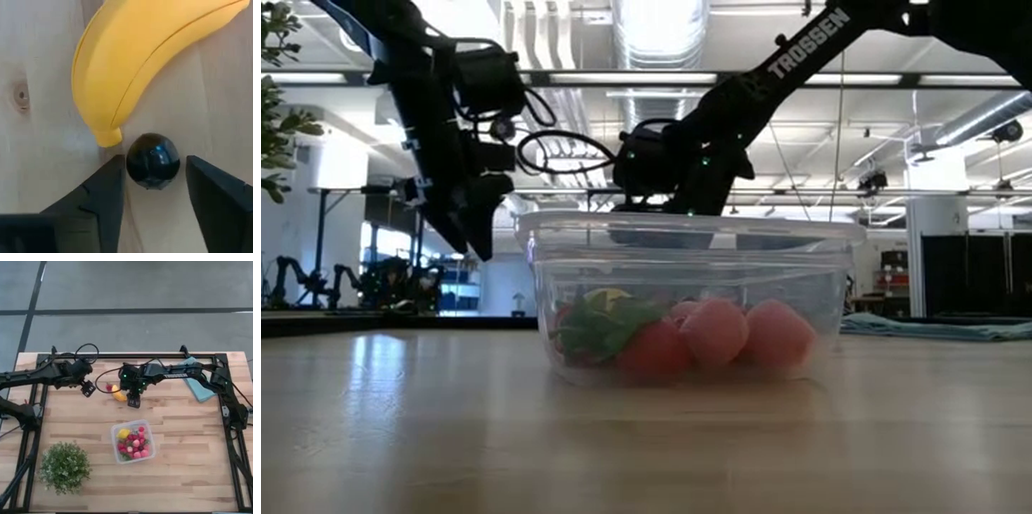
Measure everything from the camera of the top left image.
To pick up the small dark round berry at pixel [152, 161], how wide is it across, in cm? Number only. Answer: 2.3
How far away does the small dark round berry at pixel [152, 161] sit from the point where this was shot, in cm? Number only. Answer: 9.4
